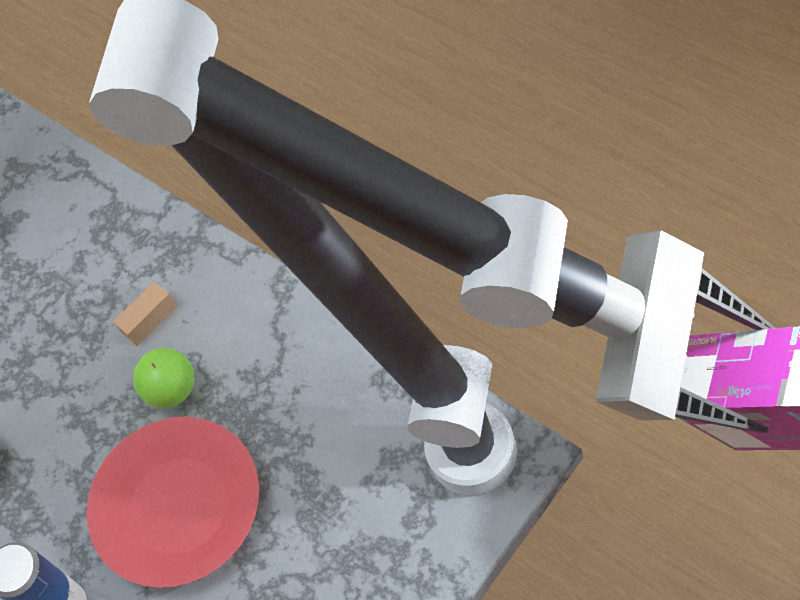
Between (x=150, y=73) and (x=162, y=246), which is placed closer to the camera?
(x=150, y=73)

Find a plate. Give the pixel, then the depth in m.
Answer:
(172,502), 1.600 m

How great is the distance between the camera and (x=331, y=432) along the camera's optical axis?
63.26 inches

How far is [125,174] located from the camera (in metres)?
1.802

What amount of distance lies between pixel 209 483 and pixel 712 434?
530mm

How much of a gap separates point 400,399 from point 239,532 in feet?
0.693

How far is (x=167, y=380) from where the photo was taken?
160.9cm

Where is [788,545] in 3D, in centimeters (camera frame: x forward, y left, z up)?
(236.6, -58.5, -36.9)

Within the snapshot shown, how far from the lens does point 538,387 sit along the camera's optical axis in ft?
8.394

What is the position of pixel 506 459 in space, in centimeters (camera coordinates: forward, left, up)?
(152.3, -10.3, -15.4)

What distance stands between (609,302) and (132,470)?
658 mm

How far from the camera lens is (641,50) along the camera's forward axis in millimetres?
2816

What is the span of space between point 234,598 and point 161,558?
88mm

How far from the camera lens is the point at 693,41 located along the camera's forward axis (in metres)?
2.803

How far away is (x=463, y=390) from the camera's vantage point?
4.608 feet

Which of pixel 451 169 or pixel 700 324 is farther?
pixel 451 169

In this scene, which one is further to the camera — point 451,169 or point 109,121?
point 451,169

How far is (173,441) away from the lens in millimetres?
1623
